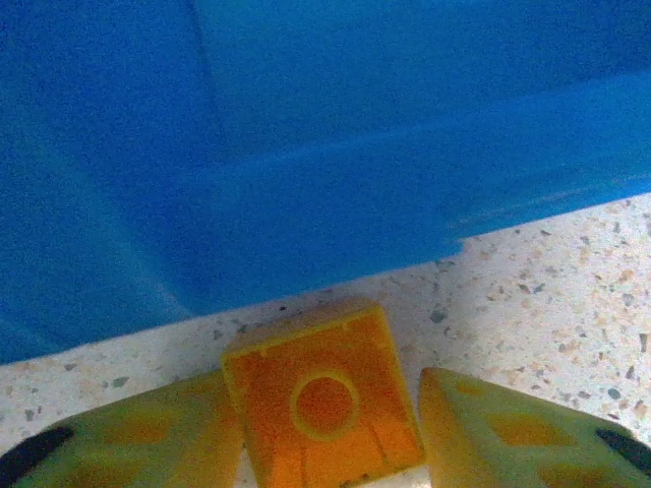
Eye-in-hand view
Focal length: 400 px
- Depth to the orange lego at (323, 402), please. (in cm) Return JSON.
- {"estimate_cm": 8.1}
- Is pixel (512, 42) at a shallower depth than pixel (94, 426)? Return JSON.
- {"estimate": false}
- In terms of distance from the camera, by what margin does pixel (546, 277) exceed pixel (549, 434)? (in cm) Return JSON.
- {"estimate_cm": 3.5}
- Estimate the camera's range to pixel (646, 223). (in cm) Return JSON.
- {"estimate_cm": 10.3}
